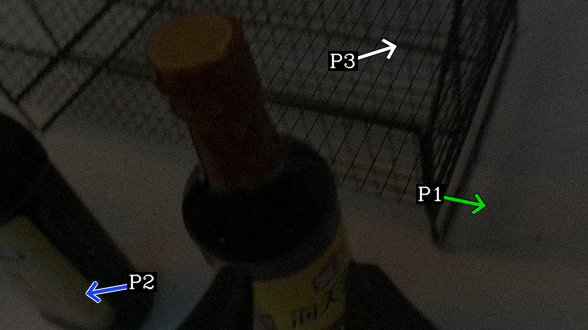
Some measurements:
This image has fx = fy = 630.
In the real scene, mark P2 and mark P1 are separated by 259 mm, point to point.
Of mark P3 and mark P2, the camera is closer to mark P2.
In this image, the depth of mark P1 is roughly 431 mm.
